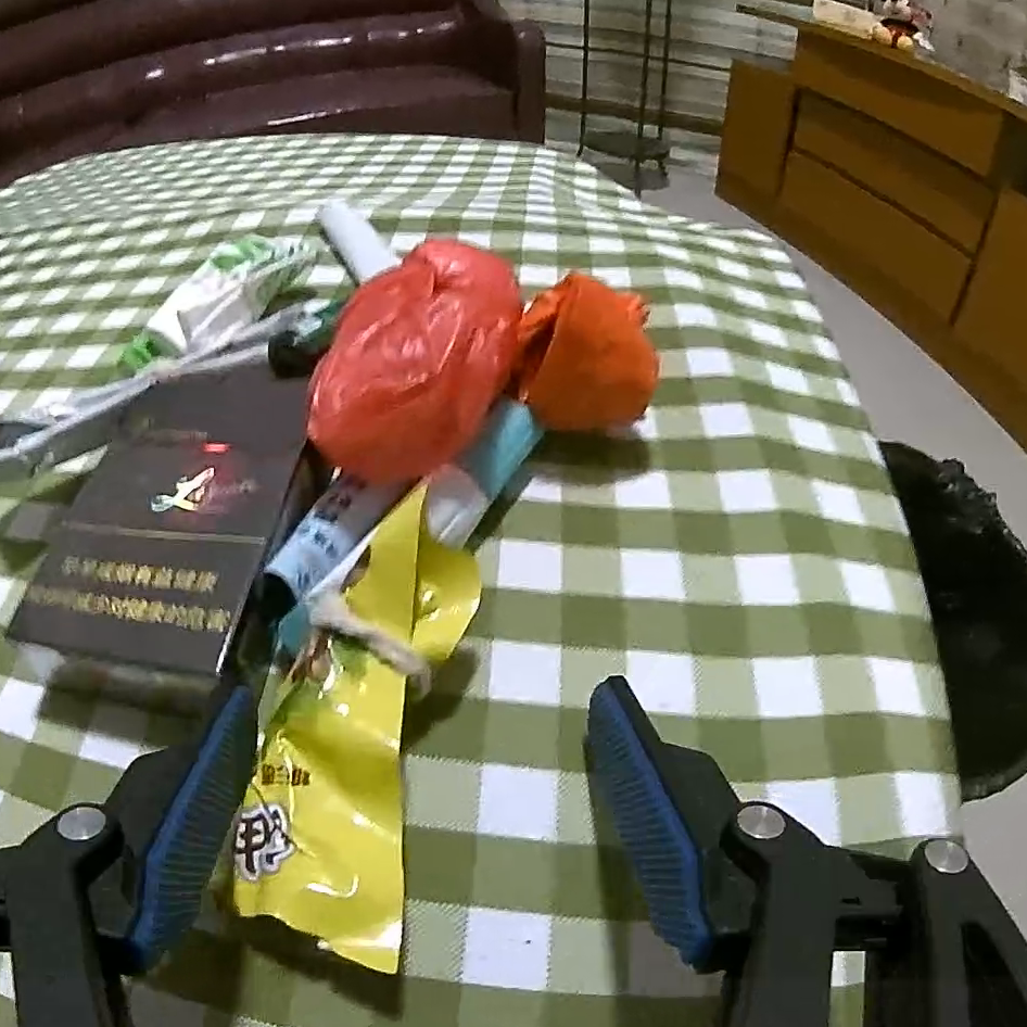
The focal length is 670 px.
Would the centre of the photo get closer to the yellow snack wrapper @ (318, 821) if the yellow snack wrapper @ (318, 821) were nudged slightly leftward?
no

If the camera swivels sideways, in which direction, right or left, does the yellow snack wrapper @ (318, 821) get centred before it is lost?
left

